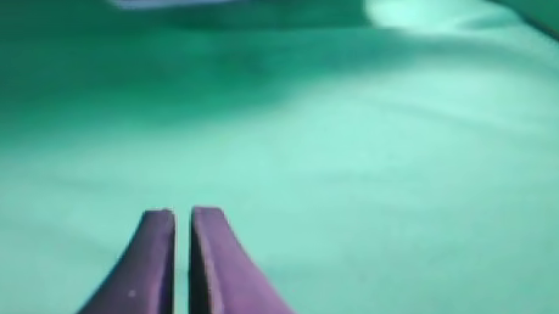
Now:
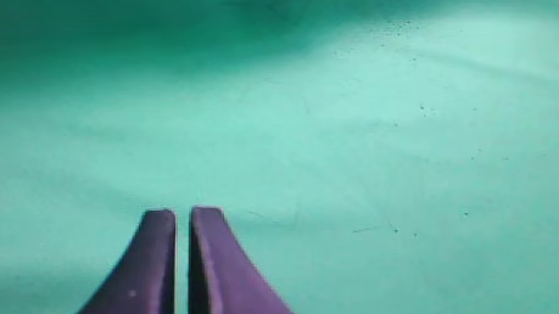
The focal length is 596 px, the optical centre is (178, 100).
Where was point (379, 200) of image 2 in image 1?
[349, 249]
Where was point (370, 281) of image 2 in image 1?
out of view
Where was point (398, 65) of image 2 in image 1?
[368, 116]
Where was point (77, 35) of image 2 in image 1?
[63, 89]
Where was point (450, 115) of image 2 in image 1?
[416, 165]
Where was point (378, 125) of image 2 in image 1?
[348, 176]
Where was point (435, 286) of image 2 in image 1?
out of view
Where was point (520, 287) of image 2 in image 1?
out of view
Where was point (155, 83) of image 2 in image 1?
[137, 135]
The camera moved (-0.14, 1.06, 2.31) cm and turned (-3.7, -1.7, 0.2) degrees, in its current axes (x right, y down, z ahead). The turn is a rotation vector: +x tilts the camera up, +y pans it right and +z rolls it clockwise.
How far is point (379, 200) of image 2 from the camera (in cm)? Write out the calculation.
Match in image 1: (349, 249)
Lens distortion: small
With the camera's turn undone = (349, 249) rotated by (3.7, 1.7, -0.2) degrees = (366, 209)
Shift in x = 366 - 379 = -13 px
Pixels from centre = 366 - 178 = 188 px
Depth = (focal length * move right - pixels from centre * move ahead) / shift = (596 * (-0.14) - 188 * 2.31) / (-13) = (-83.44 - 434.28) / (-13) = -517.72 / (-13) = 39.8 cm
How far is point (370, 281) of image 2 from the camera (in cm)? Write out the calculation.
Match in image 1: out of view, so can't triangulate
Depth ≈ 34.5 cm
